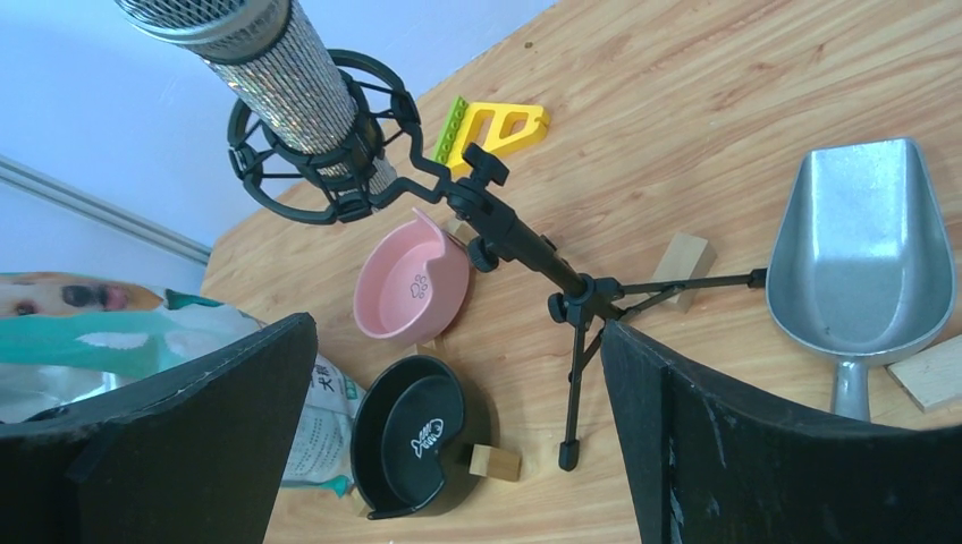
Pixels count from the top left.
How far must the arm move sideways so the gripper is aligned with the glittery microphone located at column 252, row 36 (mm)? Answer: 66 millimetres left
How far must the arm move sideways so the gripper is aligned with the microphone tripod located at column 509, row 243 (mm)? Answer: 24 millimetres right
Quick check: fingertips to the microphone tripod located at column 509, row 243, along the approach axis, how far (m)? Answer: approx. 0.103 metres
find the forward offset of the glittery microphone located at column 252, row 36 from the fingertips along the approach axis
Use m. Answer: approx. 0.075 metres
